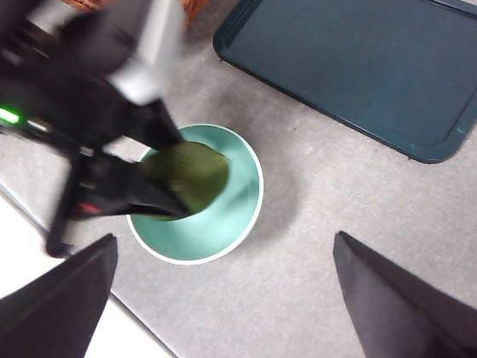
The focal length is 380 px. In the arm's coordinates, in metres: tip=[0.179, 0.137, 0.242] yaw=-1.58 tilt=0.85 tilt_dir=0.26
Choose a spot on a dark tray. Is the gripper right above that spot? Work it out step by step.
Dark tray: pixel (354, 45)
Going straight down, the gripper lands at: (301, 300)
Error right in the image ≈ 0.073 m
Error up in the image ≈ 0.238 m
Image right, in the arm's axes = (cos(yaw), sin(yaw)) = (cos(-1.58), sin(-1.58)) = (-0.009, -1.000)
Image up, in the arm's axes = (-sin(yaw), cos(yaw)) = (1.000, -0.009)
Move = error right × image right + error up × image up = 0.073 × (-0.009, -1.000) + 0.238 × (1.000, -0.009) = (0.237, -0.075) m
Goal = tip + move = (0.179, 0.137) + (0.237, -0.075) = (0.416, 0.062) m
Length of the move = √(0.237² + (-0.075)²) = 0.249 m
Lined up (within 0.02 m)? 0.249 ≥ 0.02, so no
